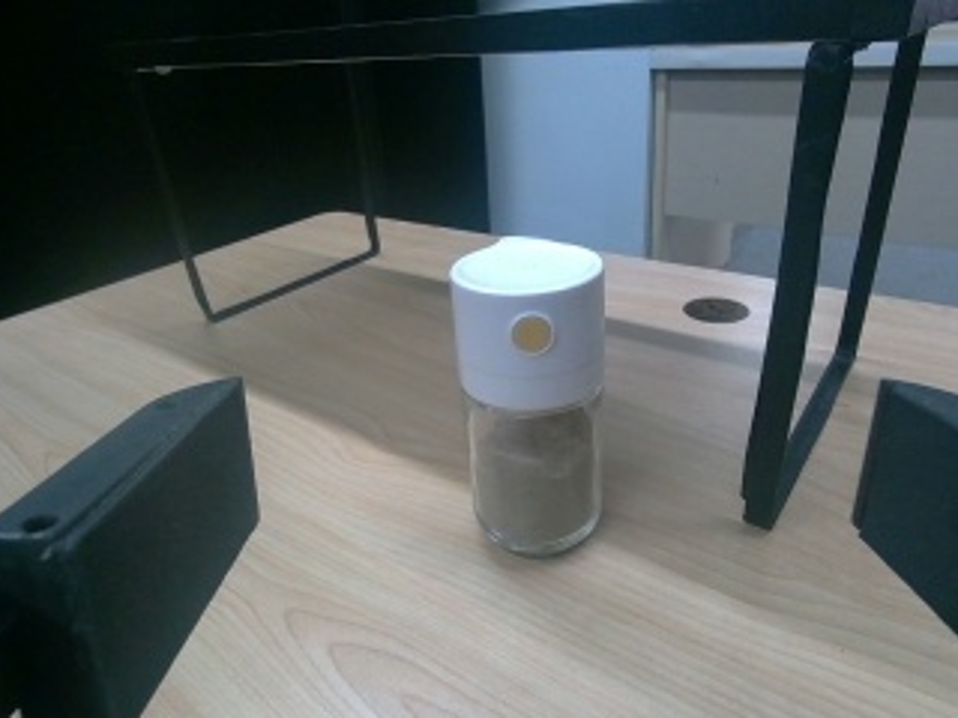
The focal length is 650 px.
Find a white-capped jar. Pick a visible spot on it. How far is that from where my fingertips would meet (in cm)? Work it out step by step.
Where the fingertips would meet: at (547, 396), depth ≈ 11.2 cm
White-capped jar: at (531, 405), depth ≈ 28.8 cm
Ahead = object depth - fingertip depth = 28.8 - 11.2 = 17.6 cm
Right of the fingertips ≈ 0.7 cm
Down from the fingertips ≈ 1.4 cm
Total distance = √(ahead² + right² + down²) = √(17.6² + 0.7² + 1.4²) = 17.7 cm
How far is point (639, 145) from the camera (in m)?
1.790
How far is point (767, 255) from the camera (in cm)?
227.2
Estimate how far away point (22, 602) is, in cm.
6.0
